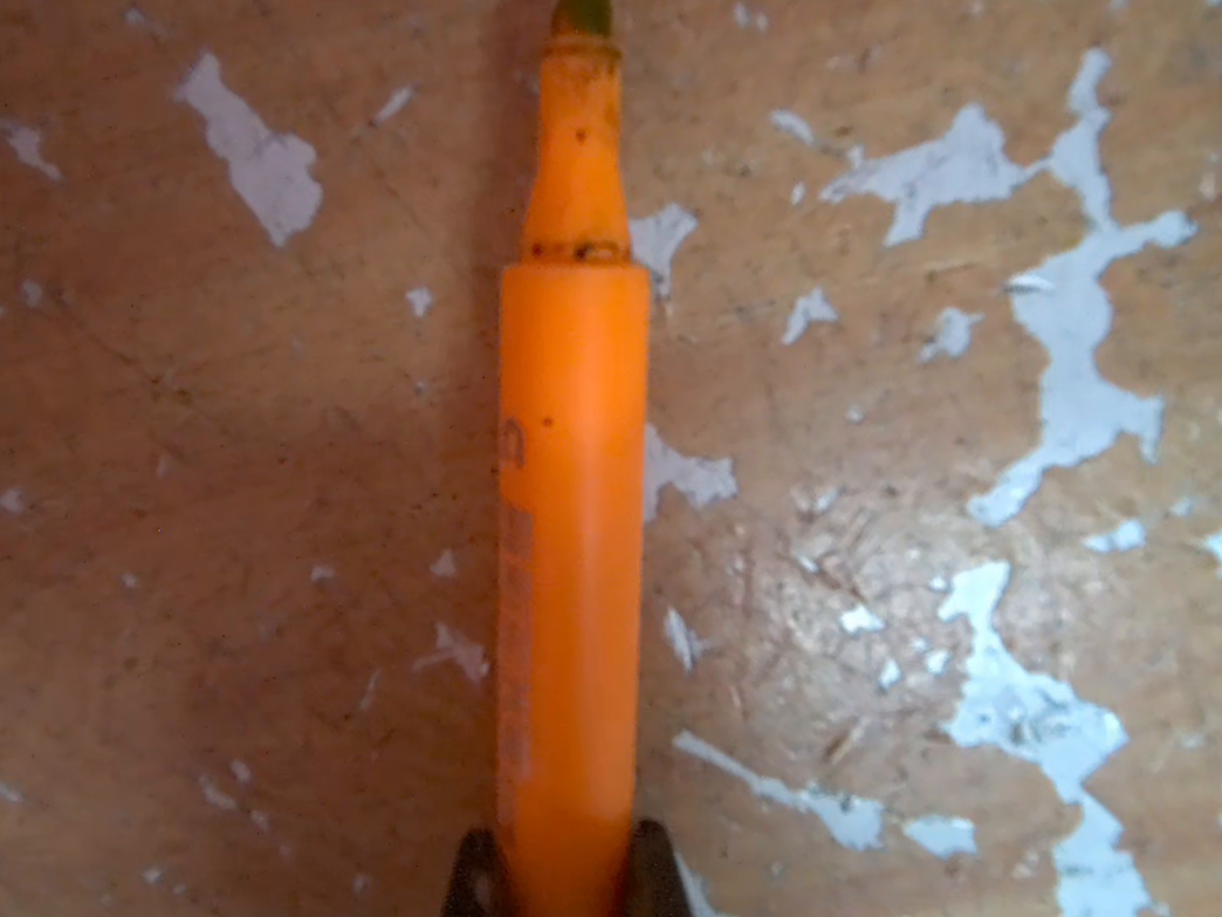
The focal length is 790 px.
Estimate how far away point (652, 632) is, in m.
0.096
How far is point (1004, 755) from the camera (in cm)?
9.9
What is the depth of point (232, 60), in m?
0.085
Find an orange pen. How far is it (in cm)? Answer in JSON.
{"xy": [574, 294], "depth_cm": 7.4}
